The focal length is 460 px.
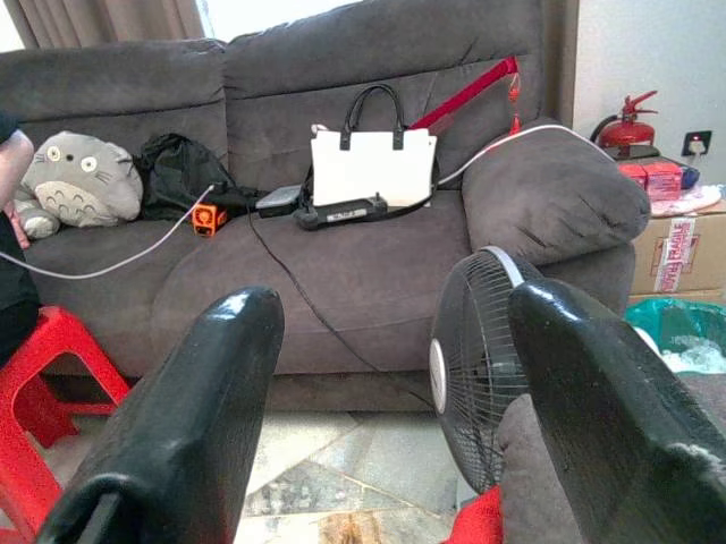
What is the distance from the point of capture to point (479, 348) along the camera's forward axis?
20.29 inches

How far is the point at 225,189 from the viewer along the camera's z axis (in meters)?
1.184

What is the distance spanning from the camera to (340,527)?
2.801 feet

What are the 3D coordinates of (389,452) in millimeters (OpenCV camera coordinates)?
(60, 398, 983)

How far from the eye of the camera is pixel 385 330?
829mm

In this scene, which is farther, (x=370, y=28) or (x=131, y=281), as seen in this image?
(x=370, y=28)

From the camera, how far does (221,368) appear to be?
6.7cm

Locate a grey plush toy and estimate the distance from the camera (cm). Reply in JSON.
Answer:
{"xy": [78, 183], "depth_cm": 115.4}

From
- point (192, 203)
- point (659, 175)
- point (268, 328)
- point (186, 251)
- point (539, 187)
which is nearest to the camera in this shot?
point (268, 328)

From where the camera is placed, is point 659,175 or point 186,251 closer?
point 659,175

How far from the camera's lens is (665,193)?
91.3 centimetres

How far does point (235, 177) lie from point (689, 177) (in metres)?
1.093

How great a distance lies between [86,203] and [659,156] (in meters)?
1.446

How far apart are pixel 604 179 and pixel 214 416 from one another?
0.782 meters

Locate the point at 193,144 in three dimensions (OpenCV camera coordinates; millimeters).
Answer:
(-464, -343, 1245)

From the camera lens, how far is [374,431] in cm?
104.1

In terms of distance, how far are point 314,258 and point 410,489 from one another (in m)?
0.496

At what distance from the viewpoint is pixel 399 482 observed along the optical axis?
0.918m
